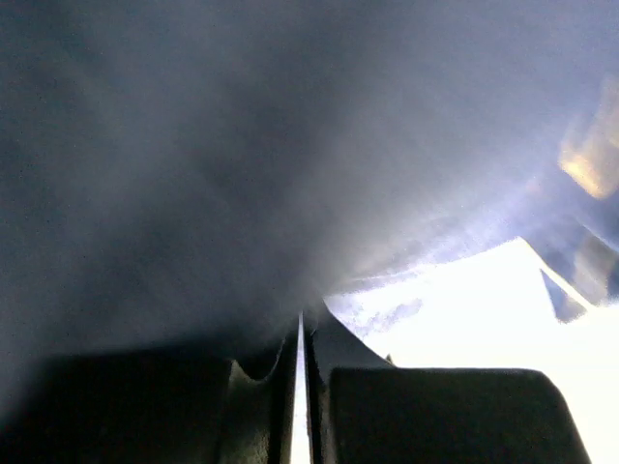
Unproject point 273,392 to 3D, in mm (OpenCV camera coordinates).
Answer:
(-4, 18, 44)

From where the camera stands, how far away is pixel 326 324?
102mm

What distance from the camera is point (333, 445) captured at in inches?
1.39

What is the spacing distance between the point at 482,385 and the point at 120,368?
0.033 m

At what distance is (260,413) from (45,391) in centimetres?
2.6

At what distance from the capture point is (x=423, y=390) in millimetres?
33

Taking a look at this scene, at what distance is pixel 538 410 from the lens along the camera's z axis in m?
0.032

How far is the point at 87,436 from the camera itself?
0.030 metres

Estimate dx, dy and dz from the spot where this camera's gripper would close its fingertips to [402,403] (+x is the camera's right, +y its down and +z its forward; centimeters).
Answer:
(1.2, -0.6, -11.7)

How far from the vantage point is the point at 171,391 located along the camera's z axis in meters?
0.033

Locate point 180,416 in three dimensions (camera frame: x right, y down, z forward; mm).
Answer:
(-11, 15, 31)

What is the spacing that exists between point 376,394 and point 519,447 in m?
0.012

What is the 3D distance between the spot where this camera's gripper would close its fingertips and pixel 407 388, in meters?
0.117

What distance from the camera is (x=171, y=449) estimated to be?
30 mm

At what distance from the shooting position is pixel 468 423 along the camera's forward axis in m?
0.031

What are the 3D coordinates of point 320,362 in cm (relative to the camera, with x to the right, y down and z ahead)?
(0.2, 2.6, 7.6)

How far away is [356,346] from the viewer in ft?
0.279
